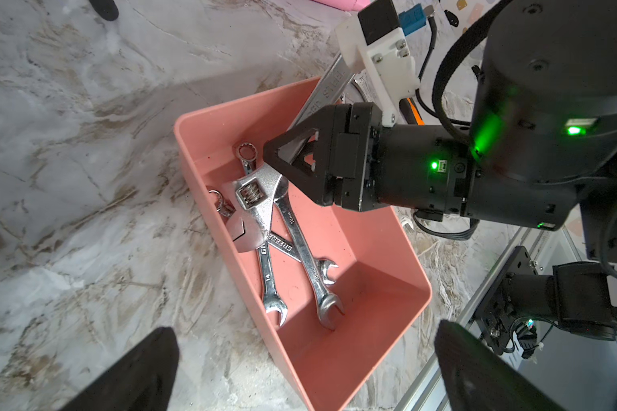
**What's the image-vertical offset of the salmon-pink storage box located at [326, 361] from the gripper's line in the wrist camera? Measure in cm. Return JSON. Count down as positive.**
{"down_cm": 16.2}

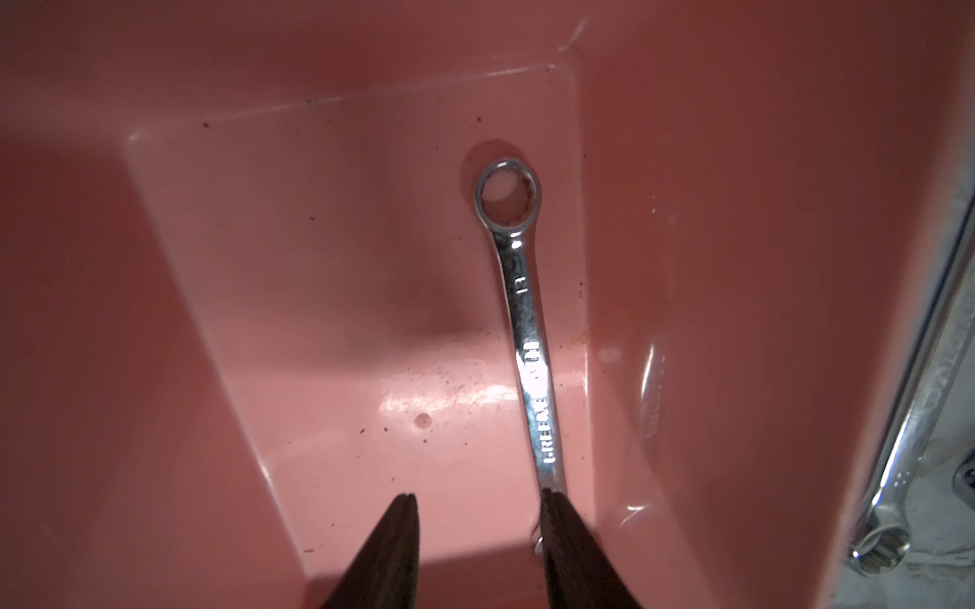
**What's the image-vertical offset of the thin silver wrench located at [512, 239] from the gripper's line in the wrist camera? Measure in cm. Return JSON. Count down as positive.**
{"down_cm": -5.8}

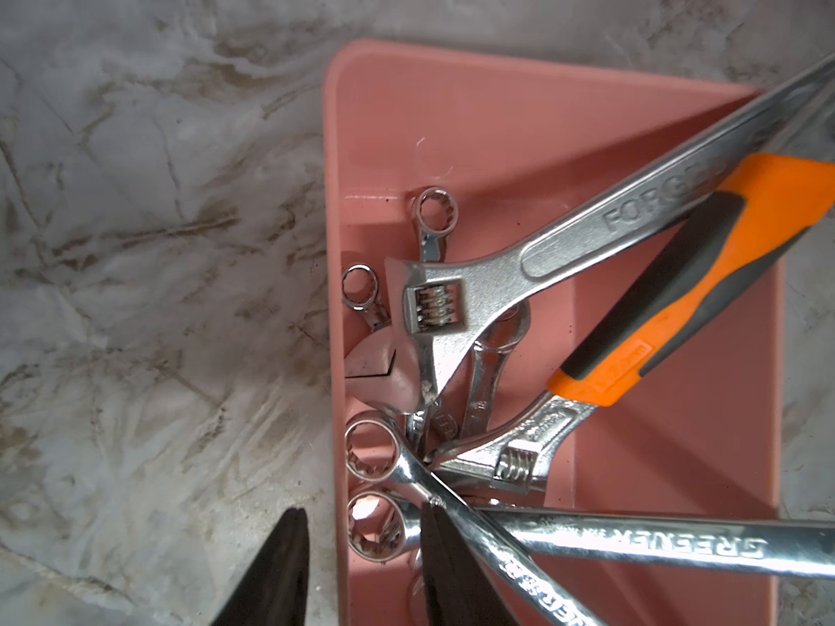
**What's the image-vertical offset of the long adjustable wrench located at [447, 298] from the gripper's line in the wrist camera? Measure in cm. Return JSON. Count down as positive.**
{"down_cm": -3.4}

